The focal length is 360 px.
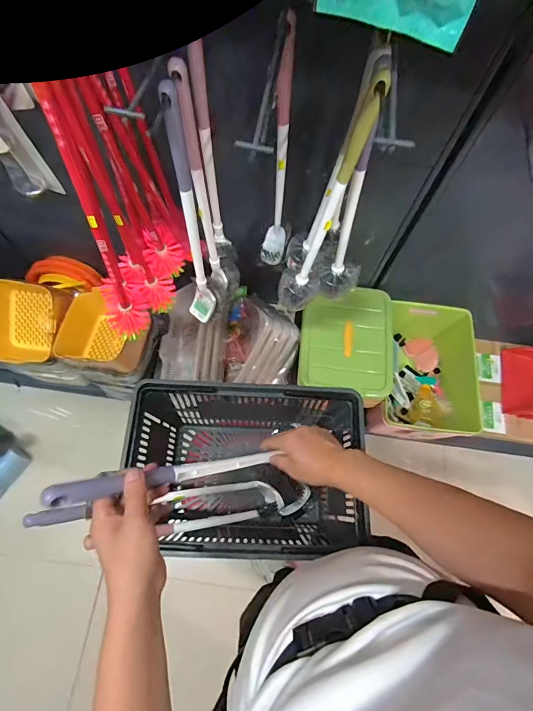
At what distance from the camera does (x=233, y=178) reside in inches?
38.65

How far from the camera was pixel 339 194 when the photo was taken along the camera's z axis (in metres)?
0.58

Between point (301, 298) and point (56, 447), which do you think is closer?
point (301, 298)

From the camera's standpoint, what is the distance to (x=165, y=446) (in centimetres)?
87.5

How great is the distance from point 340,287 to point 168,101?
1.688 ft

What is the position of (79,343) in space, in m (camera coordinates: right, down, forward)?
(-0.574, -0.038, 1.104)

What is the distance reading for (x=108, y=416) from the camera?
164.8 cm

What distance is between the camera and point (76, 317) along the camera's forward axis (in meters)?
1.09

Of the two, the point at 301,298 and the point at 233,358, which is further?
the point at 233,358

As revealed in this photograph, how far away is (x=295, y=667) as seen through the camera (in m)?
0.28

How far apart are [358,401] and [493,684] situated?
1.840 ft

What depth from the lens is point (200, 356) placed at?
105.1 cm

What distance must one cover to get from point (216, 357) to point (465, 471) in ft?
3.74

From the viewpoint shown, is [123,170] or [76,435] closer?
[123,170]

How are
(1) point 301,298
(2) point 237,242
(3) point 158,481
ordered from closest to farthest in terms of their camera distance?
(3) point 158,481
(1) point 301,298
(2) point 237,242

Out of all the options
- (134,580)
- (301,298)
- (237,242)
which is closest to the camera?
(134,580)

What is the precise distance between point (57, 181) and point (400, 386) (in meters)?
1.13

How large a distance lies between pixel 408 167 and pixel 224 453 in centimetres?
81.3

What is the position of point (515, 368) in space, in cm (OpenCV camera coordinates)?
(97.1, 5.1, 139.3)

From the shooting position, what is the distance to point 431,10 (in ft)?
1.05

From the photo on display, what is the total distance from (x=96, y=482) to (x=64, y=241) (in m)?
1.24

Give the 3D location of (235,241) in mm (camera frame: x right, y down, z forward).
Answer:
(-93, -346, 1098)

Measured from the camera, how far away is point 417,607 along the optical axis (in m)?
0.29
